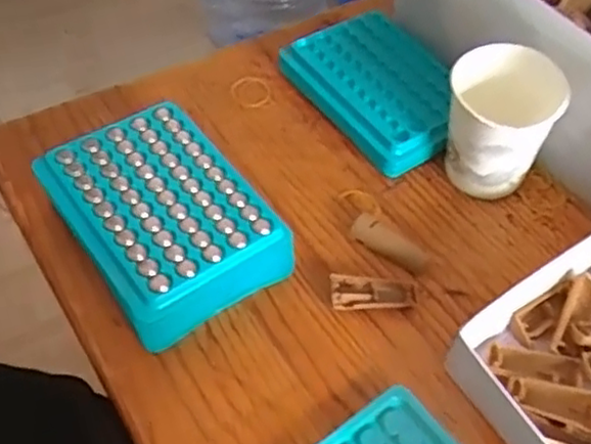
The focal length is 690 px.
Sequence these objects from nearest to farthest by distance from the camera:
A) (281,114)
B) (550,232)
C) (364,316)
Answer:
(364,316)
(550,232)
(281,114)

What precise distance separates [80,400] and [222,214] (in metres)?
0.123

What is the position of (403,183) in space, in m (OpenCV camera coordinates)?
(0.072, -0.025, 0.457)

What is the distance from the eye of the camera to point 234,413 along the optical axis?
1.170 ft

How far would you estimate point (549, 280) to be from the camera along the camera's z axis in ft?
1.253

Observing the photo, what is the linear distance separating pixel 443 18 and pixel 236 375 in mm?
289

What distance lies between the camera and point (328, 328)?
0.383 meters

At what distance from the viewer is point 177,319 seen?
0.362 metres

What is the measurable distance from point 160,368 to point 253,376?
0.049 m

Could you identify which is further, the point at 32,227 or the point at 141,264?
the point at 32,227

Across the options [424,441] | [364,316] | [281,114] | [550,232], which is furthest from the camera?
[281,114]

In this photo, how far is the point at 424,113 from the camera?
1.529ft

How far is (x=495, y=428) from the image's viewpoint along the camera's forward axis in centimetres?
35.8

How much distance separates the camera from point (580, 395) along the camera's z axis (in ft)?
1.156

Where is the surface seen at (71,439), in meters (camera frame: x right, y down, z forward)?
(-0.119, 0.115, 0.375)

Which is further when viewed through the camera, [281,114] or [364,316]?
[281,114]

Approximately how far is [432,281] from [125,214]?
18.0 centimetres

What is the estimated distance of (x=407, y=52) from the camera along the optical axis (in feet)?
1.622

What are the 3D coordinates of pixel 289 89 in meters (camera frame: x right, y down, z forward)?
(-0.004, -0.097, 0.506)

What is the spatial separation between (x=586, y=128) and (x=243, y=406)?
10.86 inches

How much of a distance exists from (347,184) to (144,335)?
0.548 feet

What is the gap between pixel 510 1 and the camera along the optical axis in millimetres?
423
